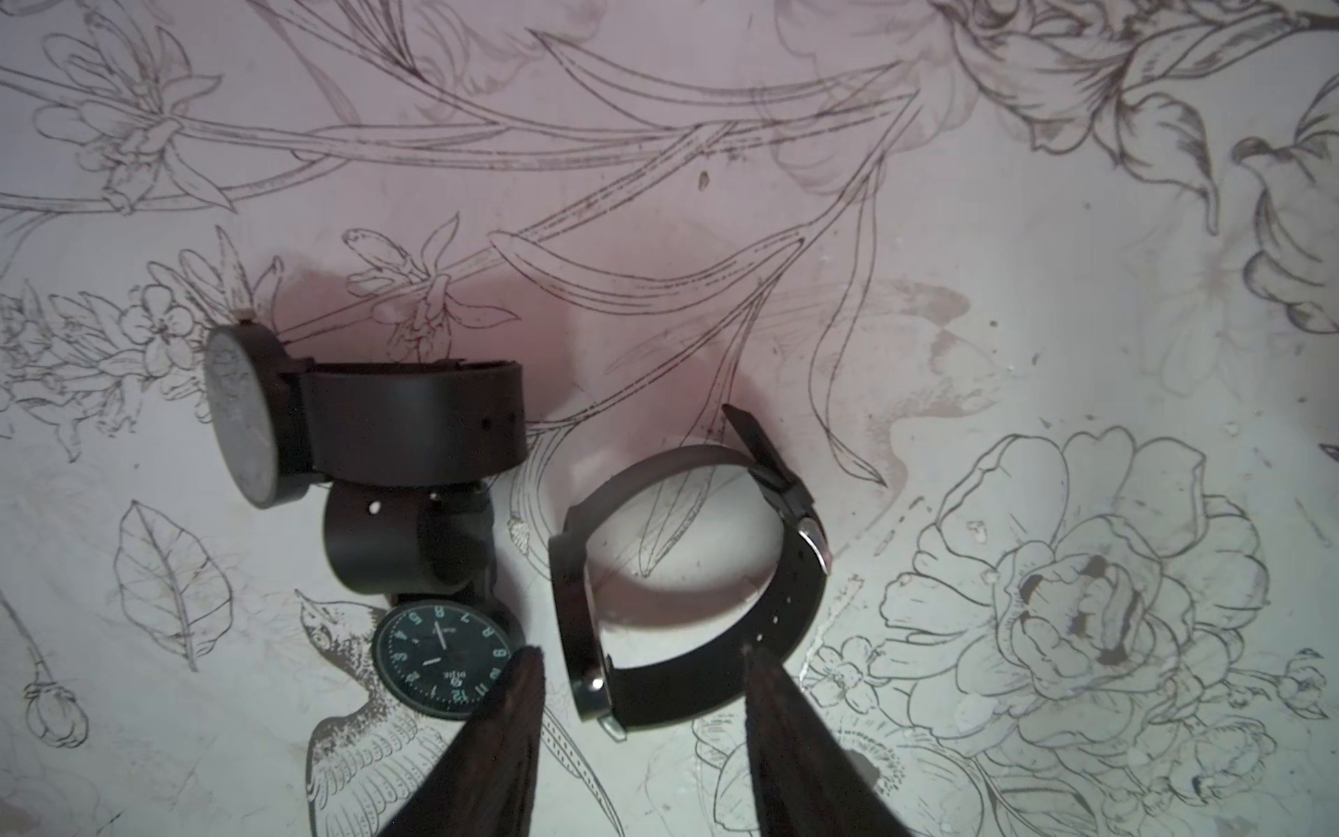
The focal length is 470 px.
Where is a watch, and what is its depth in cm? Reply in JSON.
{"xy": [662, 692], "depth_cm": 12.3}
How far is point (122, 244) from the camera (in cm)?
12.0
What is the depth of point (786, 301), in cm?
12.2
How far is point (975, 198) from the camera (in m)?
0.12
